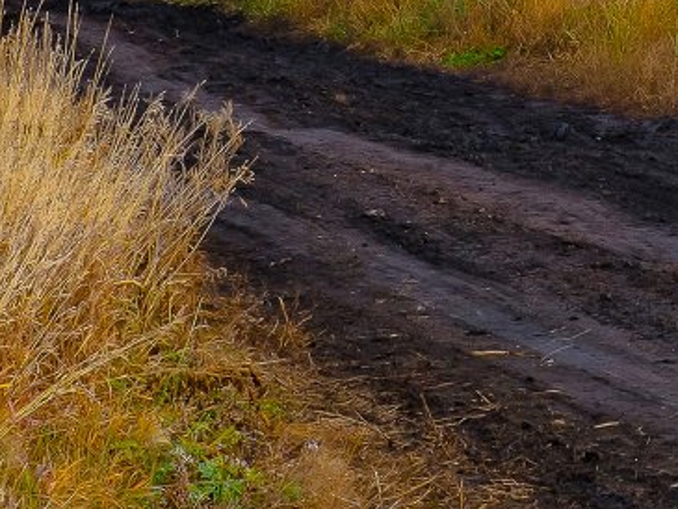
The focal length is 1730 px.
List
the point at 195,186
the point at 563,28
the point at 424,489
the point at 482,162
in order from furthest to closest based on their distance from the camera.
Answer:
the point at 563,28
the point at 482,162
the point at 195,186
the point at 424,489

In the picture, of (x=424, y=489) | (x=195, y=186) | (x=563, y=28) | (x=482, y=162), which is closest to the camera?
(x=424, y=489)

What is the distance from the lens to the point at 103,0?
25800 mm

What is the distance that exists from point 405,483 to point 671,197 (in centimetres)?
463

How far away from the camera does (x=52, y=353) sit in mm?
5529

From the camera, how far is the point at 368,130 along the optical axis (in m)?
12.3

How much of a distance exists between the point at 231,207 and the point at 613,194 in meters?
2.15

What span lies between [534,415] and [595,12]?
31.4 feet

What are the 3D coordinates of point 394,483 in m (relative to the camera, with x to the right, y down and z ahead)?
(0.17, 0.69, 5.25)

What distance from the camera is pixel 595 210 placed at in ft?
30.4

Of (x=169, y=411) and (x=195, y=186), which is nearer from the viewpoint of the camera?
(x=169, y=411)

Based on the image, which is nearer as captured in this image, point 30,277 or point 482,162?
point 30,277

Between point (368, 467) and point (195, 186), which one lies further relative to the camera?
point (195, 186)

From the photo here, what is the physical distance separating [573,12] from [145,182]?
903 cm

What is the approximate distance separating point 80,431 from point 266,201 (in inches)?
184

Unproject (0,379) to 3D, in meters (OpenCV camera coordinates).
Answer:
(-0.96, 0.36, 5.07)

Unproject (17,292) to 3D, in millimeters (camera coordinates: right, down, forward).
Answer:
(-992, 115, 5473)

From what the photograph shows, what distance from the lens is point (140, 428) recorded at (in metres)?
5.40

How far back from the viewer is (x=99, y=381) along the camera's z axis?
5657 millimetres

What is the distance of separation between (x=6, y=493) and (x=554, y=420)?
85.4 inches

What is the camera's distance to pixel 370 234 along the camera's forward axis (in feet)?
29.0

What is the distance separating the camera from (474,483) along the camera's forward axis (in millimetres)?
5327

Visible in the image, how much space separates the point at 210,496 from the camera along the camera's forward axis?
5.02 meters
